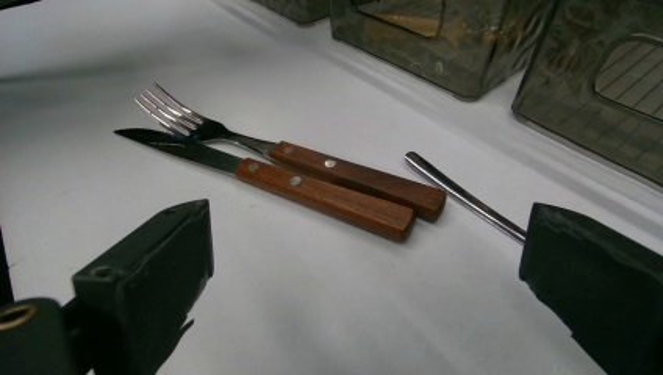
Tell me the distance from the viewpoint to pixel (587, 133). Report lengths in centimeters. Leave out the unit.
18.0

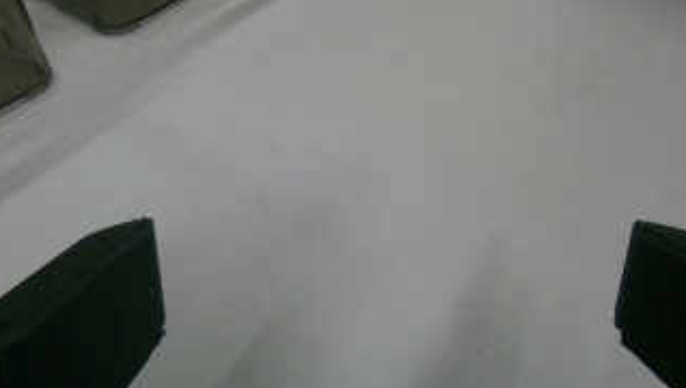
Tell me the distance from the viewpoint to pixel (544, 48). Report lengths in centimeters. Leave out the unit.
23.3

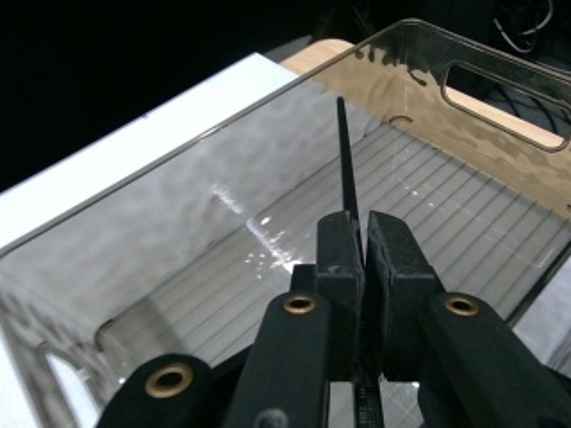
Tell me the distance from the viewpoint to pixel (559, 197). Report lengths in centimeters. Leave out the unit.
21.7

